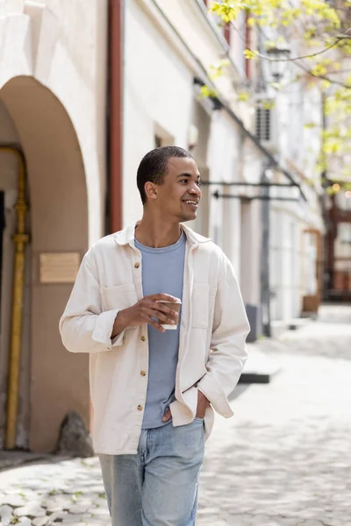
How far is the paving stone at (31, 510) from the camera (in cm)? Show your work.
Edge pixels: (14, 510), (45, 510)
True size: about 18.1 cm
Apparent size = 45 - 14 = 31 px
Focal length: about 920 px
Distance from the camera = focal length * true size / apparent size = 920 * 18.1 / 31 = 537.2 cm
